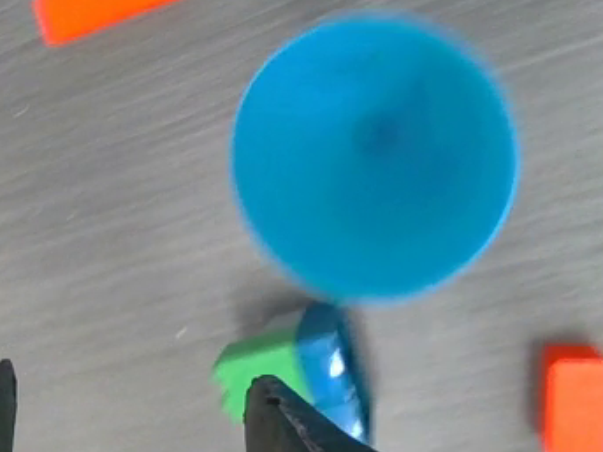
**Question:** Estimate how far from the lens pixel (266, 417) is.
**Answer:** 12 centimeters

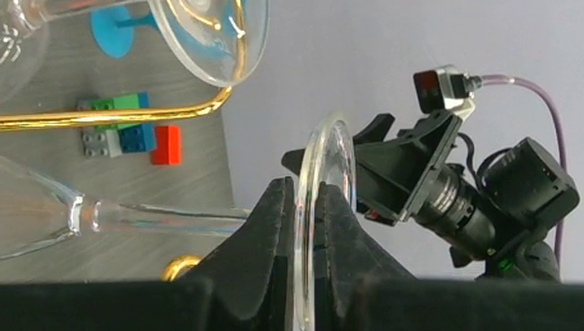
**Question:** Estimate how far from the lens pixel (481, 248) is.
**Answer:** 50 centimeters

